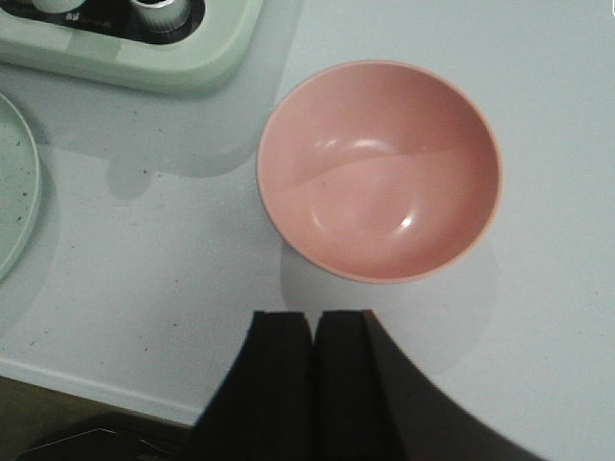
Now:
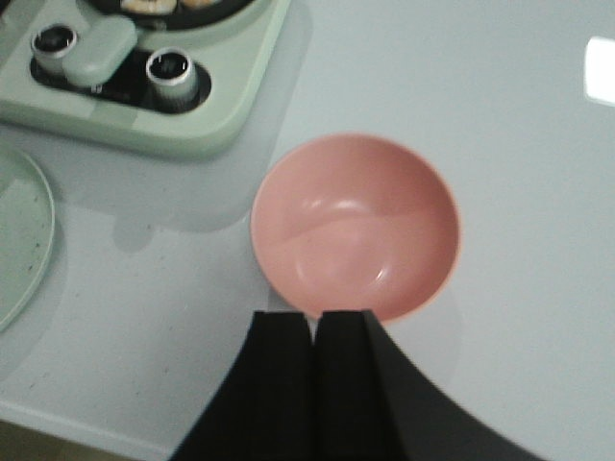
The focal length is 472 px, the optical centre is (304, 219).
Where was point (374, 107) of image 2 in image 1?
[397, 26]
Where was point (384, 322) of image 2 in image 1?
[410, 276]
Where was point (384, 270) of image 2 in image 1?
[411, 216]
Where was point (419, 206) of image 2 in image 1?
[451, 144]
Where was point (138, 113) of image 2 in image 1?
[122, 44]
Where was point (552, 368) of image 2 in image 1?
[594, 321]
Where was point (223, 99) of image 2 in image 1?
[219, 23]
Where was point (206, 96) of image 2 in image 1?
[199, 21]
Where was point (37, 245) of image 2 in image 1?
[24, 194]
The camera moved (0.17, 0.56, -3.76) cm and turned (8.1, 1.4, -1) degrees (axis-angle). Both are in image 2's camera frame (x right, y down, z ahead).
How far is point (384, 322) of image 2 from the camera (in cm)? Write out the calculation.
Same point in image 1: (410, 276)
Lens distortion: small
Corrected for the turn = (410, 276) rotated by (-8.1, -1.4, 1) degrees = (399, 347)
Parallax in y = 347 - 322 = 25 px
Pixels from centre = 347 - 219 = 128 px
Depth = (focal length * move down - pixels from centre * move ahead) / parallax = (472 * 0.56 - 128 * (-3.76)) / 25 = (264.32 - (-481.28)) / 25 = 745.6 / 25 = 29.8 cm
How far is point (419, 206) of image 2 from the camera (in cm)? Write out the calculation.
Same point in image 1: (451, 144)
Lens distortion: small
Corrected for the turn = (451, 144) rotated by (-8.1, -1.4, 1) degrees = (437, 214)
Parallax in x = 437 - 419 = 18 px
Pixels from centre = 437 - 304 = 133 px
Depth = (focal length * move right - pixels from centre * move ahead) / parallax = (472 * 0.17 - 133 * (-3.76)) / 18 = (80.24 - (-500.08)) / 18 = 580.32 / 18 = 32.2 cm
